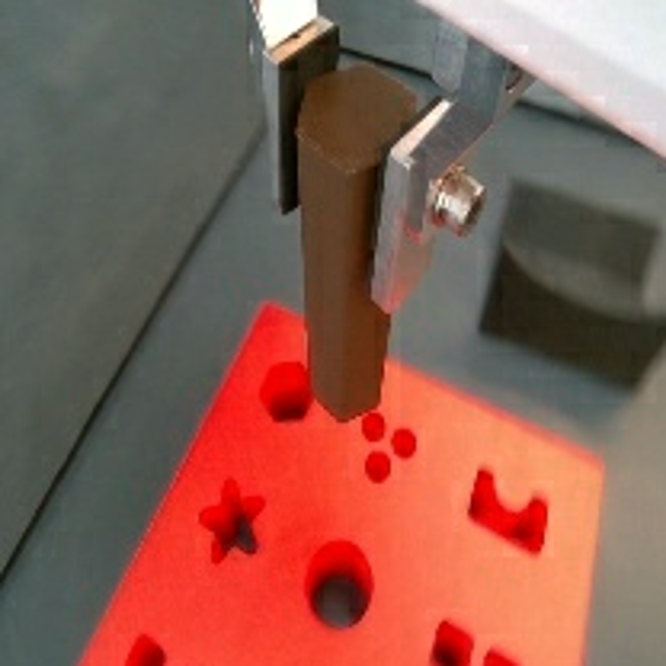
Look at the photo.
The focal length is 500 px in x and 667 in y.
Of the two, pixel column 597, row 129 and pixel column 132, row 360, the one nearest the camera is pixel column 132, row 360.
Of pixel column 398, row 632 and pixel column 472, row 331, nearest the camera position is pixel column 398, row 632.
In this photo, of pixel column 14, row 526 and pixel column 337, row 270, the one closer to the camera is pixel column 337, row 270.
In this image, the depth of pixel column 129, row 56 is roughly 16.1 inches.
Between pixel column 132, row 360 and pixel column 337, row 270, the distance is 11.6 inches.
